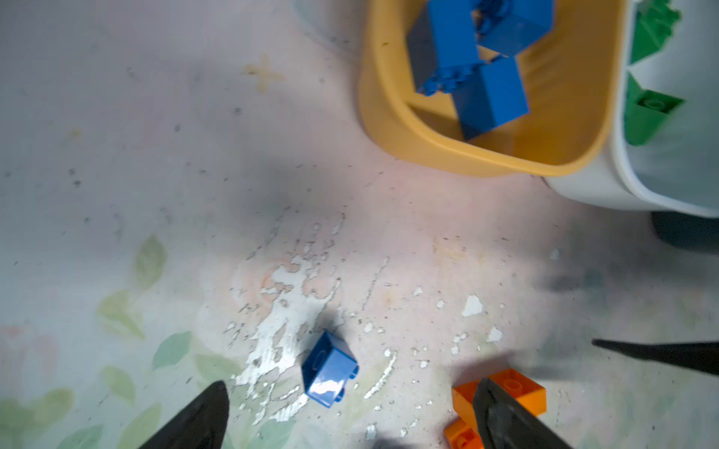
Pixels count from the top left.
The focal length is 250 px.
Q1. To increase the gap between the blue lego near (490, 100) and the blue block near (330, 367) by moving only the blue lego near (490, 100), do I sweep it left or right in the image?
A. left
B. right
A1. B

Q2. If a loop walks image rows from top to bottom, which of the green lego near (652, 36) or the blue block near (330, 367) does it hit last?
A. the blue block
B. the green lego
A2. A

Q3. Would a robot be mistaken if it reported that the green lego near (652, 36) appears left of the blue block near (330, 367) in the camera image?
A. no
B. yes
A3. B

Q4. With x counting up from the image's left edge, would assigning the blue lego near (490, 100)'s x to the green lego near (652, 36) by mistake give an x that is too large or too small?
A. too small
B. too large
A4. A

